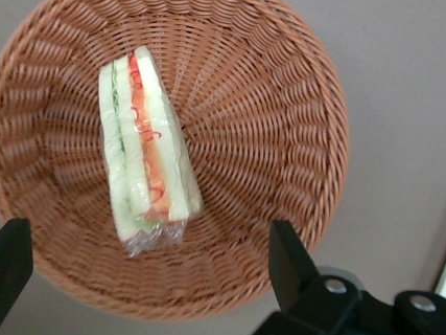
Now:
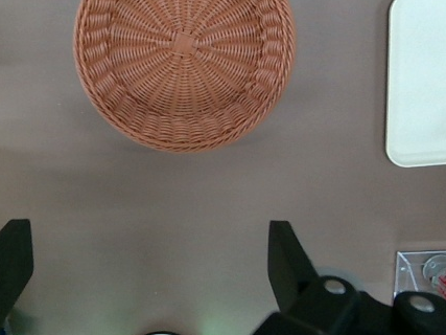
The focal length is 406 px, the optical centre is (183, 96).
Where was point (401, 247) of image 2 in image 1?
out of view
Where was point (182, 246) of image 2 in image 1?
out of view
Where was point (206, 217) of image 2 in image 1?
out of view
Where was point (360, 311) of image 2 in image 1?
on the gripper
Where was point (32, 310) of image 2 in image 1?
out of view
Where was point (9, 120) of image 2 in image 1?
out of view
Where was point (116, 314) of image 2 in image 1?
out of view
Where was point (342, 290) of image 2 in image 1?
on the gripper
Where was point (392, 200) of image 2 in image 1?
out of view
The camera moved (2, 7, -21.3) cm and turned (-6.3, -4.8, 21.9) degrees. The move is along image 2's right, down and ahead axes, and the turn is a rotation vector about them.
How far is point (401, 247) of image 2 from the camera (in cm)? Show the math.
In image 1: out of view, so can't triangulate
Depth by eye ≈ 65.5 cm
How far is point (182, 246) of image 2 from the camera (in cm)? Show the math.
In image 1: out of view, so can't triangulate
Depth by eye ≈ 66.5 cm
